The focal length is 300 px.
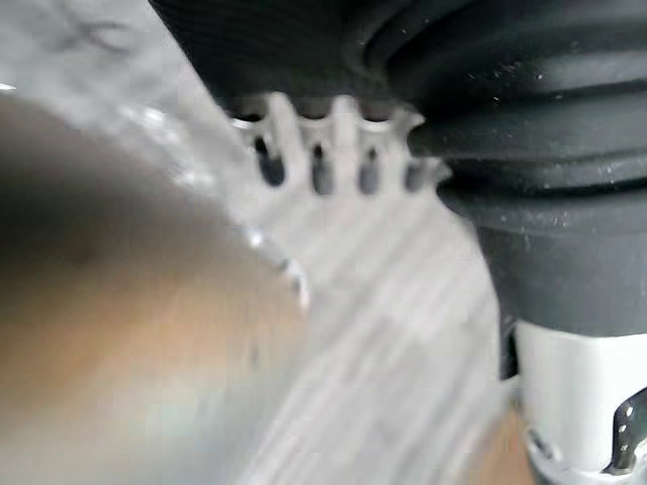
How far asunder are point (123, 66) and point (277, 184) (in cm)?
49.9

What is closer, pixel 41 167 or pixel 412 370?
pixel 41 167

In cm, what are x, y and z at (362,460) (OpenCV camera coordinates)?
(6.2, 44.6, 65.9)

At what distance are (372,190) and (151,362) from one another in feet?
0.508

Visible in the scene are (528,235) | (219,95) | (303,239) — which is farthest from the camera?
(303,239)

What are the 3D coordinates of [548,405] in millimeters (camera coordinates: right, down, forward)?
(65, 46, 93)

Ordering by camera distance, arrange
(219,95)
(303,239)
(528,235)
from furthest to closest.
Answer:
(303,239), (219,95), (528,235)

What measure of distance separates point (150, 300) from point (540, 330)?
0.093 m

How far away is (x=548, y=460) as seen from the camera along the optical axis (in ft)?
0.353

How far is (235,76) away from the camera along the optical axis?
0.084 m

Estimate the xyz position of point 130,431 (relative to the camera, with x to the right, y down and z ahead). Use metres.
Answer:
(-0.039, 0.034, 0.059)

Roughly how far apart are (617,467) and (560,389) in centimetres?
3.2

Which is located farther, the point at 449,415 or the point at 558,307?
the point at 449,415

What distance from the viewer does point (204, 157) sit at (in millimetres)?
521

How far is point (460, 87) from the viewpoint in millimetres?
56

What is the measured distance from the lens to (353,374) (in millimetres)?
645

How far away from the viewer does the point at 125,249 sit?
0.065 m

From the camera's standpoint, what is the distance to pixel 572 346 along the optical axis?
0.251 feet

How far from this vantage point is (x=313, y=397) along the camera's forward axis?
61.1 cm

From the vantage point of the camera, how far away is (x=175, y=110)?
0.505 meters

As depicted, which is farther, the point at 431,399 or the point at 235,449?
the point at 431,399

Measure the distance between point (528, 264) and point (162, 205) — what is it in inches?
3.18

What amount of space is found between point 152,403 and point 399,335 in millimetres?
673
